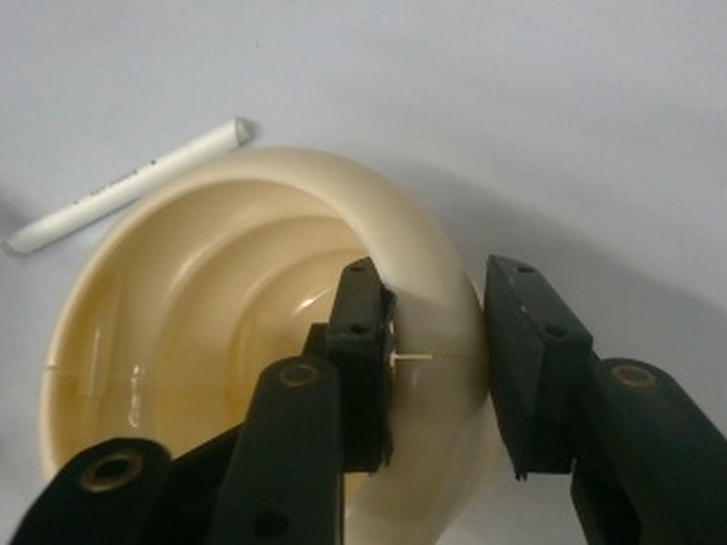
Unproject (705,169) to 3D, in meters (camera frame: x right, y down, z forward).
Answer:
(0.119, -0.036, 0.164)

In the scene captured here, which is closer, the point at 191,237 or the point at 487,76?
the point at 191,237

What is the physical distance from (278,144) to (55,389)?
0.524 ft

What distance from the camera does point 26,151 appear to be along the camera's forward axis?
29.6 centimetres

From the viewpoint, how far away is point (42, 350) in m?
0.251

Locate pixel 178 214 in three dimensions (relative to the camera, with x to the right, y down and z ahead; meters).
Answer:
(-0.037, -0.012, 0.102)

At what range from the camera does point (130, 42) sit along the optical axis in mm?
288

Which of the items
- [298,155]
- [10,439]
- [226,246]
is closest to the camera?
[298,155]

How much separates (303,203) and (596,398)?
0.068 metres

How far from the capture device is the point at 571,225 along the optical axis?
0.176 m

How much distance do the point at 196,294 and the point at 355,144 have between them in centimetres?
11.8

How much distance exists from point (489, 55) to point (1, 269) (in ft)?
0.904

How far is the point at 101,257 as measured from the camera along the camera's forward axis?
0.101 metres

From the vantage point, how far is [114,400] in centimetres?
10.7

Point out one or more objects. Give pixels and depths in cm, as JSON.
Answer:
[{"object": "white stick", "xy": [128, 180], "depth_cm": 24.4}, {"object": "cream ringed cup", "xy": [248, 341], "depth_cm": 16.2}]

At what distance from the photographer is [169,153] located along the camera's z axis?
0.239 metres

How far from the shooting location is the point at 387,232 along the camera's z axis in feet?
0.267

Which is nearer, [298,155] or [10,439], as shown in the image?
[298,155]
